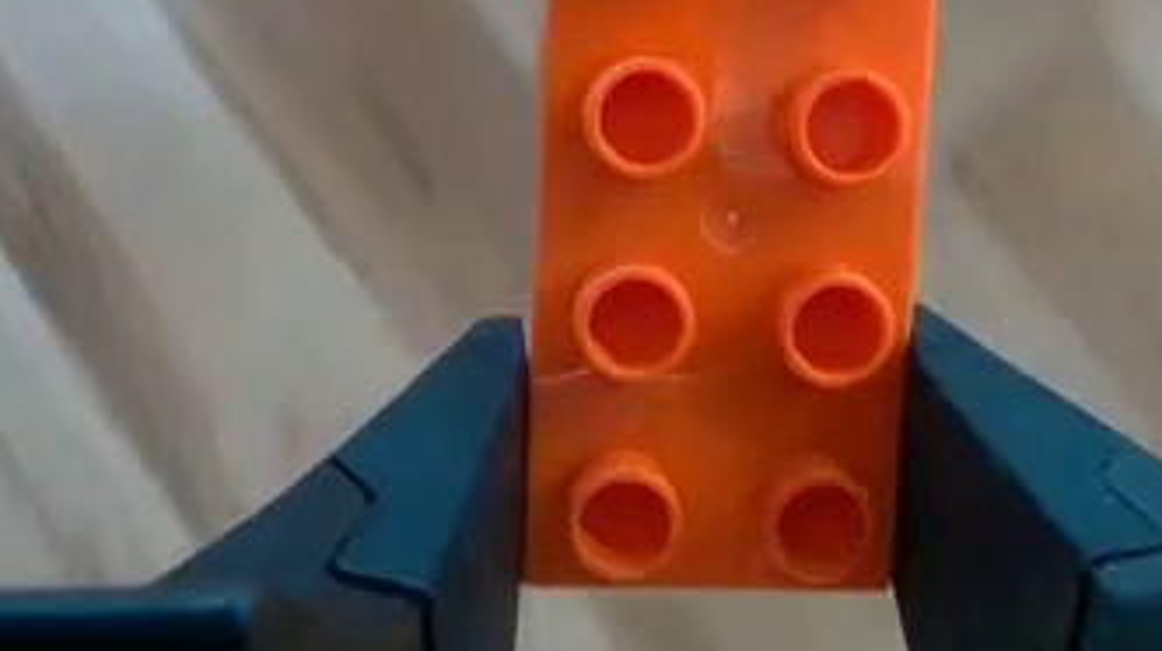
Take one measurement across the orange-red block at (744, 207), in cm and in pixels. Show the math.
Physical span ≈ 3.0 cm
Edges: (541, 195), (922, 219)
Apparent span = sqrt((922 - 541)^2 + (219 - 195)^2) = 382 px
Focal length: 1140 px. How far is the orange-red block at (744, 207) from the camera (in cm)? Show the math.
Depth = focal length * physical span / apparent span = 1140 * 3.0 / 382 = 9.0 cm
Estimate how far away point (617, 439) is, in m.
0.089
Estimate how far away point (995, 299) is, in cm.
18.4
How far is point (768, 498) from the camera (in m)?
0.089
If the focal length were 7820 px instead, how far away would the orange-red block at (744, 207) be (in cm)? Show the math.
Depth = focal length * physical span / apparent span = 7820 * 3.0 / 382 = 61.4 cm
